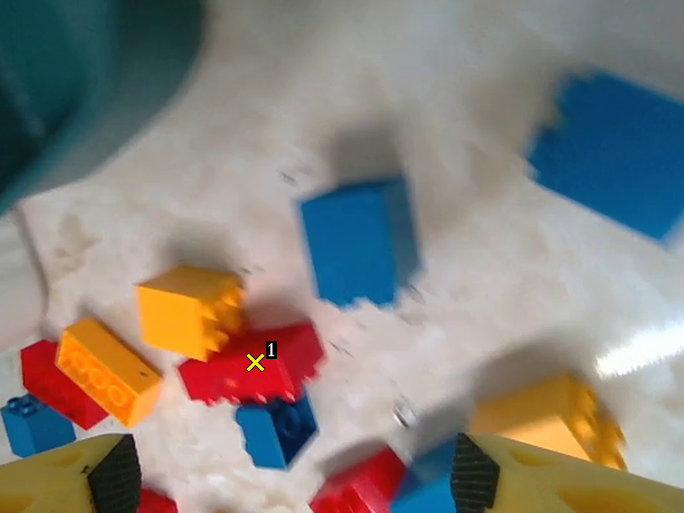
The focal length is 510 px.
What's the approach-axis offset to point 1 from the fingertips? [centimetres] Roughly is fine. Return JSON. {"estimate_cm": 11}
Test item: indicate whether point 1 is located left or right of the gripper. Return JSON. {"estimate": "left"}
